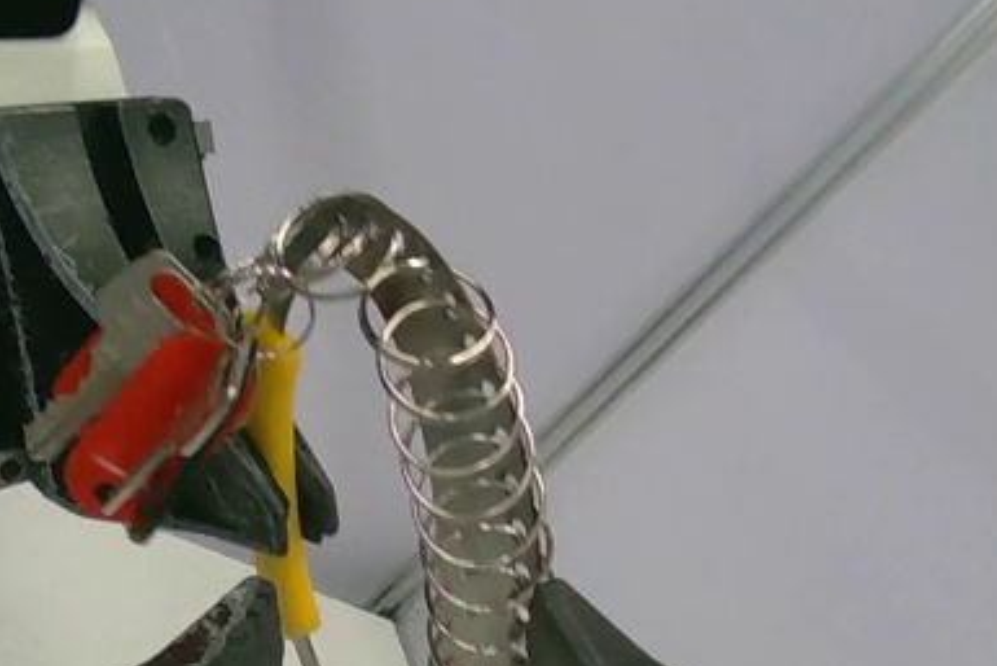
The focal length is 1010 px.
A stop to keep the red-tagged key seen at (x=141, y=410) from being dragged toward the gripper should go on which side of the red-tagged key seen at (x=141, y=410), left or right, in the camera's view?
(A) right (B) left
A

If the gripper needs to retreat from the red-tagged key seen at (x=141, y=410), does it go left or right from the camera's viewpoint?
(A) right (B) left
A

